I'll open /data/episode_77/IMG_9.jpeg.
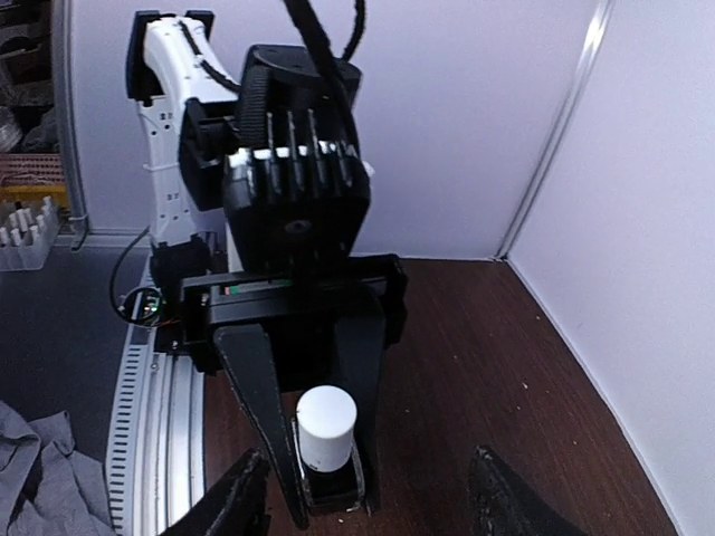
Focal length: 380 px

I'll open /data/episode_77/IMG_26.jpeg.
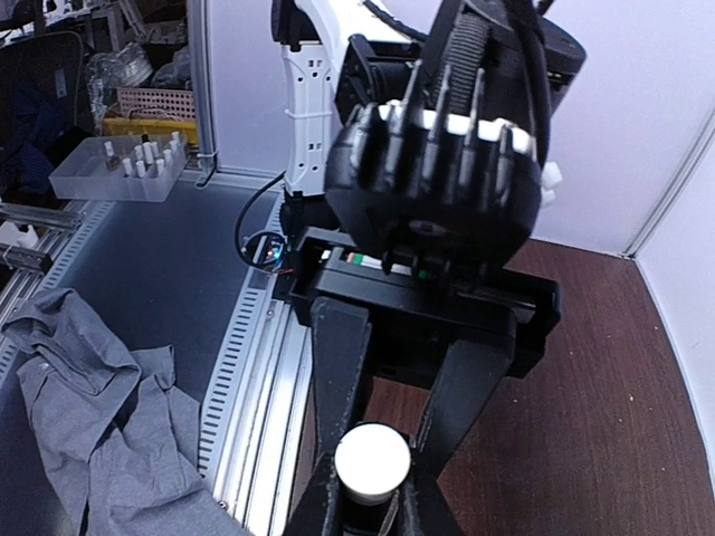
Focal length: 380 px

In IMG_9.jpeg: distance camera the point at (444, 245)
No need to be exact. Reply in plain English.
92 centimetres.
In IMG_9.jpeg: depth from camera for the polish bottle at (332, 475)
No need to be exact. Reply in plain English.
Somewhere near 11 centimetres.
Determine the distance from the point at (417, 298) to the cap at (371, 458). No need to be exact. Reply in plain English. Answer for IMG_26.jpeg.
They're about 6 centimetres apart.
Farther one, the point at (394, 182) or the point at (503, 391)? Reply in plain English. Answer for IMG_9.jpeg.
That's the point at (394, 182).
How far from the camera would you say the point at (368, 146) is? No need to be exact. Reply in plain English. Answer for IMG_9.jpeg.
It's roughly 71 centimetres from the lens.
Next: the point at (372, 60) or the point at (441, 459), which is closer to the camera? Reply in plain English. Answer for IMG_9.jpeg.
The point at (441, 459) is closest.
